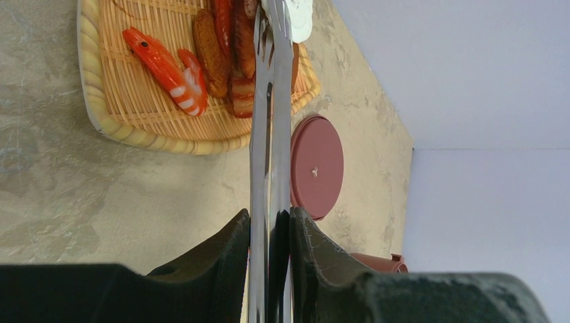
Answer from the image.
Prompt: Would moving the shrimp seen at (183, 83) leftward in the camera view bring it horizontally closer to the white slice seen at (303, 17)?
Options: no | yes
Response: no

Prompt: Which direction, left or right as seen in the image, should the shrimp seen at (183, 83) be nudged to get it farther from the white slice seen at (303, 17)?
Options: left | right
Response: left

